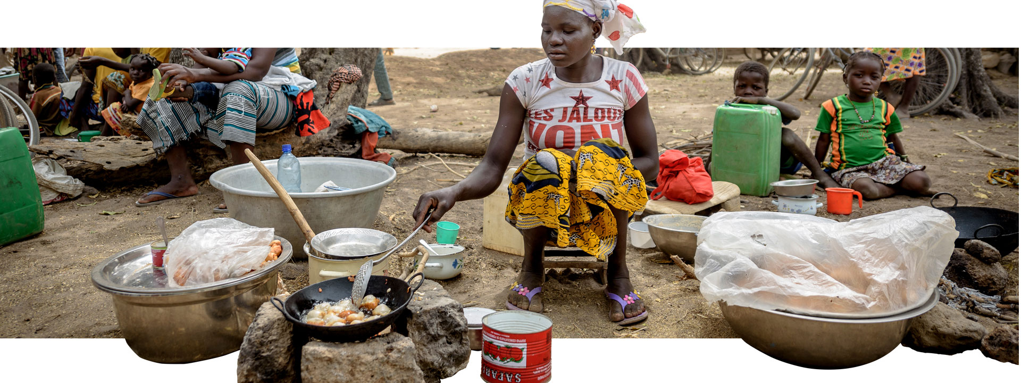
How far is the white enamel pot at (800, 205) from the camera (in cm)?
433.2
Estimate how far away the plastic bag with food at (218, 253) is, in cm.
241.8
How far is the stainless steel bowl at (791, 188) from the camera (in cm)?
437.5
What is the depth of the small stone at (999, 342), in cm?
240.4
